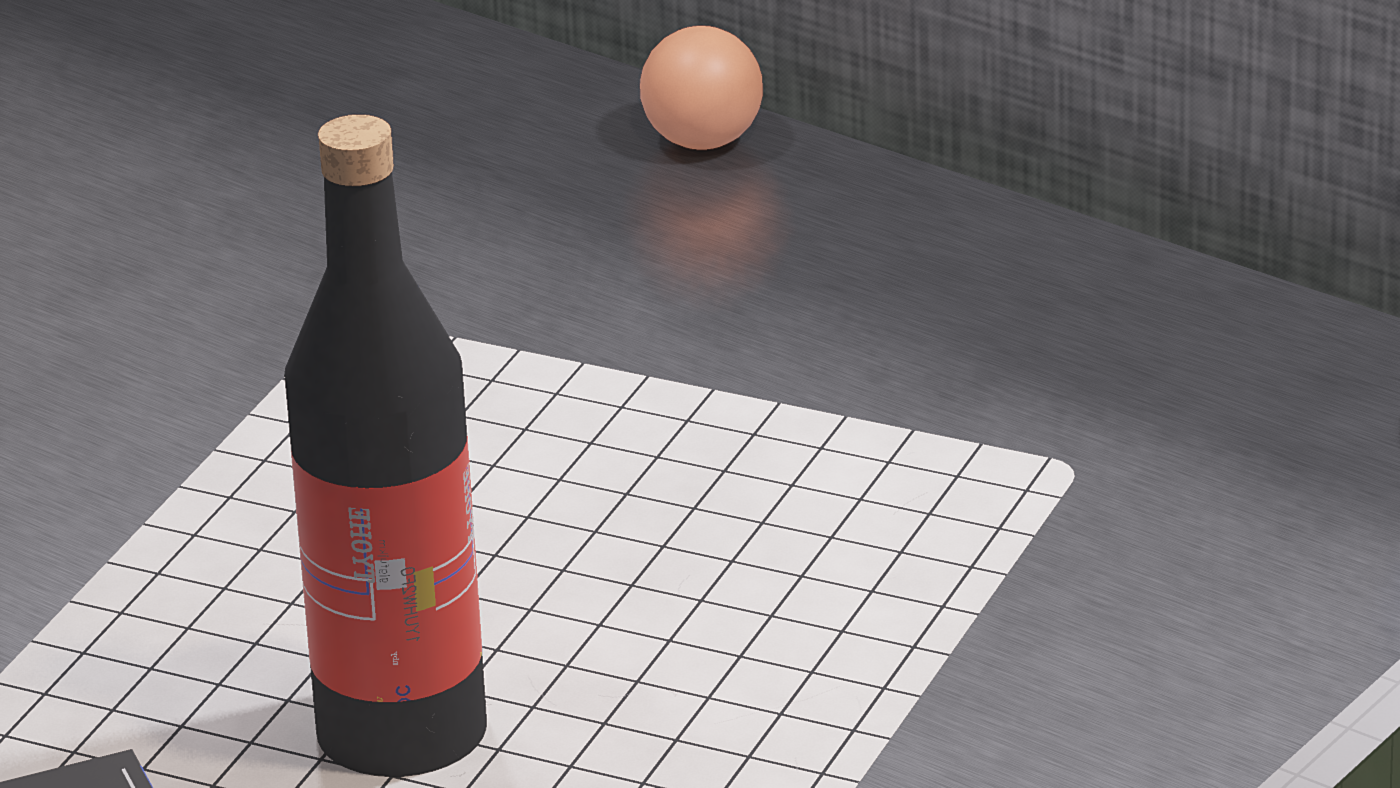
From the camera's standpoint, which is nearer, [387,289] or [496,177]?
[387,289]

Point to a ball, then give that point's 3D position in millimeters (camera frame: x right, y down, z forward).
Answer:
(701, 87), at (1, -158, 2828)

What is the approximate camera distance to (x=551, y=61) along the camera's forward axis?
296.0 cm

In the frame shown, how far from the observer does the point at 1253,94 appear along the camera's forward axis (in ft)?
9.065

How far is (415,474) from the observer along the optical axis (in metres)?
2.320

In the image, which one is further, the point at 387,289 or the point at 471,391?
the point at 471,391

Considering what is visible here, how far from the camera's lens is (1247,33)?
274.8 cm

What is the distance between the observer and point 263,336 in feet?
8.933

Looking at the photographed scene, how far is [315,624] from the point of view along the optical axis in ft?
7.793

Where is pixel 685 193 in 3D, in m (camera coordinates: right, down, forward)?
(-0.007, -0.104, 2.831)

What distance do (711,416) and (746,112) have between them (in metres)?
0.255

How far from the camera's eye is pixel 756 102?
2849 mm

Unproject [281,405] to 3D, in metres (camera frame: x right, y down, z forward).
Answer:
(-0.204, 0.006, 2.666)

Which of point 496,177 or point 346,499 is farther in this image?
point 496,177

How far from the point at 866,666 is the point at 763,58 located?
59.4cm

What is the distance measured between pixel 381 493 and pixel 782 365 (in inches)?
15.97

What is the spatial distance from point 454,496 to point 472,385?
33.7 centimetres

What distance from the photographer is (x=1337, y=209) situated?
2763 millimetres
